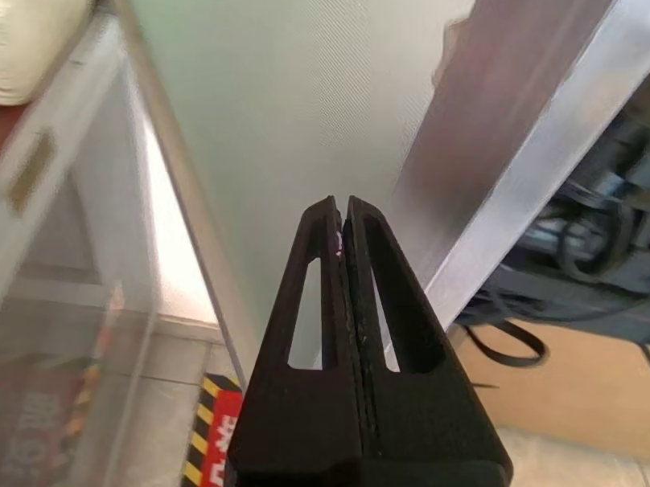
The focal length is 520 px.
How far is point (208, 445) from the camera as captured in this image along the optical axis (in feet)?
5.393

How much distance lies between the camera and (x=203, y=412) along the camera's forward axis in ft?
5.576

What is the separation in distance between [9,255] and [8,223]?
0.094 feet

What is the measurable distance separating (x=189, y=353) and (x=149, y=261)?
75.7 cm

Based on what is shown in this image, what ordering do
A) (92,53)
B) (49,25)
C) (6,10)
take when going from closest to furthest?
(6,10), (49,25), (92,53)

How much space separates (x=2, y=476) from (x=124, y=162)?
467 millimetres

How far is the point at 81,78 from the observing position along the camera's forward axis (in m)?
0.577

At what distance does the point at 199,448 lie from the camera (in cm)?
162.8

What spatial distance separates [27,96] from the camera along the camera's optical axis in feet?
1.615

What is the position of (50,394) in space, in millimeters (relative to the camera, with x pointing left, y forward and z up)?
(337, 621, -186)

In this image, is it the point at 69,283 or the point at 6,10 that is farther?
the point at 69,283

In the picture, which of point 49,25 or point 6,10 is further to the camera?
point 49,25

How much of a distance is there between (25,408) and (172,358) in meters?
1.238

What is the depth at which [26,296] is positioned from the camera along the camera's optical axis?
0.490 m

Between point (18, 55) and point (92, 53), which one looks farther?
point (92, 53)

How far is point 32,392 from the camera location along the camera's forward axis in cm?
55.4

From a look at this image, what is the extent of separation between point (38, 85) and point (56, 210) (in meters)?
0.128

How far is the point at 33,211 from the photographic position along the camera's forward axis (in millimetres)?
483

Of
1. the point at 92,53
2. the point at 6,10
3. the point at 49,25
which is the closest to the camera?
the point at 6,10

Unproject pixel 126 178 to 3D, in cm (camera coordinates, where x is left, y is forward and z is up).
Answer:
(32.6, 83.8, 10.8)

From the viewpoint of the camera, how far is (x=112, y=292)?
866 millimetres

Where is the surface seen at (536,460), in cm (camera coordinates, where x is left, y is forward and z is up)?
(-52.1, 132.2, -53.7)

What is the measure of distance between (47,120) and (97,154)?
0.153m
